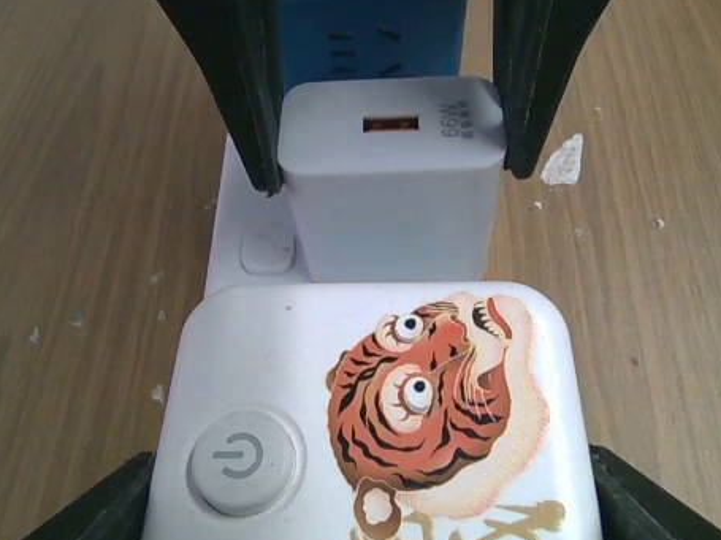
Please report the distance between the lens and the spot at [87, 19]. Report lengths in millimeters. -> roughly 299 mm
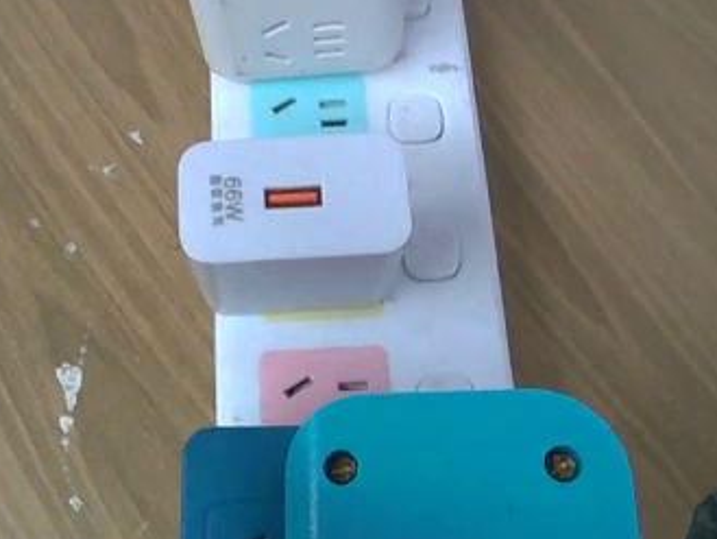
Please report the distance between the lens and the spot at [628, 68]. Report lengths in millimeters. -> roughly 295 mm
